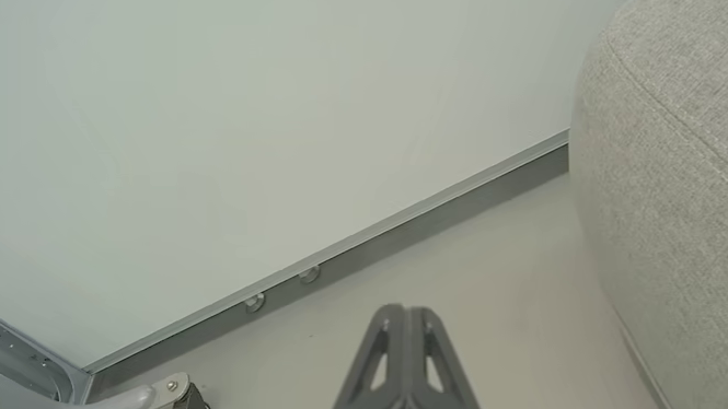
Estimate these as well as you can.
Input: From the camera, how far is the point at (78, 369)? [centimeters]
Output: Maybe 84.4 cm.
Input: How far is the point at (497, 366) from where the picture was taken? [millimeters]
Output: That's 569 mm.
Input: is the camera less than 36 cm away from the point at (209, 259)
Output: No
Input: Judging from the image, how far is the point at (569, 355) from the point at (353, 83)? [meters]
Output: About 0.375 m apart.
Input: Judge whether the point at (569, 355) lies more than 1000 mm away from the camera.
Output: No
